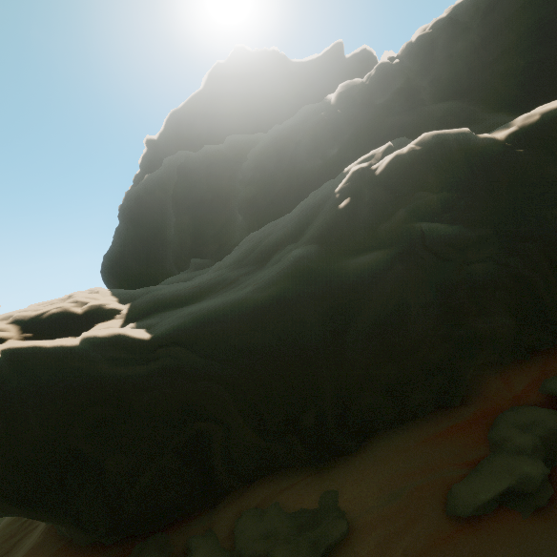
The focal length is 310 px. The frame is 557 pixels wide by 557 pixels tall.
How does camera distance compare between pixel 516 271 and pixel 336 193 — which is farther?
pixel 336 193

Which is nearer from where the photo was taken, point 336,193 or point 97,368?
point 97,368

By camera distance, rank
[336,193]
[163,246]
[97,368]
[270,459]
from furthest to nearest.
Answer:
[163,246] > [336,193] > [270,459] > [97,368]

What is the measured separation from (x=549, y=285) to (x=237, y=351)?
9998 mm

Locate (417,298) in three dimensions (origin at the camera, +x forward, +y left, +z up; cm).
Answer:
(1016, -458, -64)

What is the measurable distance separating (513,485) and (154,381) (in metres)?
10.1

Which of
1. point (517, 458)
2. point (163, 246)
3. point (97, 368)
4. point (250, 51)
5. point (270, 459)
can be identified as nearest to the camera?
point (517, 458)

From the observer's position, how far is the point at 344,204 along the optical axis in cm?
1147

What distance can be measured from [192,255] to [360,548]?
2439cm

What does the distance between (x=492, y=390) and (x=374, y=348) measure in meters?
3.93

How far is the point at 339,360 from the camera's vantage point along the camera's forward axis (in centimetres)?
889

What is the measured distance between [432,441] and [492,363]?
3.97 meters

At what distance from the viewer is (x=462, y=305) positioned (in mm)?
10155

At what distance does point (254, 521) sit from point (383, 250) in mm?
9302

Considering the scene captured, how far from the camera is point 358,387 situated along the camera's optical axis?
9192mm

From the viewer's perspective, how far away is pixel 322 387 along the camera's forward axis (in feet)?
28.2

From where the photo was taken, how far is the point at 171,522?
10.8 metres

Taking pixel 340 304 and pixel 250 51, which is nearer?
pixel 340 304

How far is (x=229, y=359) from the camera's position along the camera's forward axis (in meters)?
9.26

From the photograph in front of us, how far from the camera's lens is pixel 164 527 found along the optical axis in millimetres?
10618

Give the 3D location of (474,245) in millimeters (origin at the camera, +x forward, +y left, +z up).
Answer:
(9095, -5778, 980)

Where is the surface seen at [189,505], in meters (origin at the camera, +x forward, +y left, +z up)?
(10.89, 3.20, -8.13)

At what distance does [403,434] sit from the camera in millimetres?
8992
